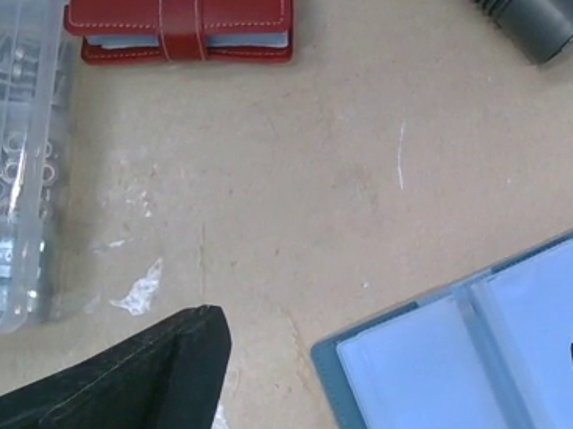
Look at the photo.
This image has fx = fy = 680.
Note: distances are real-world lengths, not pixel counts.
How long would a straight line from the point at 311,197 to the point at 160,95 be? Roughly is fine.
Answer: My estimate is 9 cm.
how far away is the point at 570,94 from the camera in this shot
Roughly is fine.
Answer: 35 cm or so.
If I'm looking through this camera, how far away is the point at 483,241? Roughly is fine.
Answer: 34 cm from the camera.
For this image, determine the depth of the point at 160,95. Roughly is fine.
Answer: I'd say 37 cm.
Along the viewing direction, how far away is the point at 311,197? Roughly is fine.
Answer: It's 35 cm away.
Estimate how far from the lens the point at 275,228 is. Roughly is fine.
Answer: Roughly 35 cm.
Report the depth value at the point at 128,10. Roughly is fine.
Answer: About 34 cm from the camera.
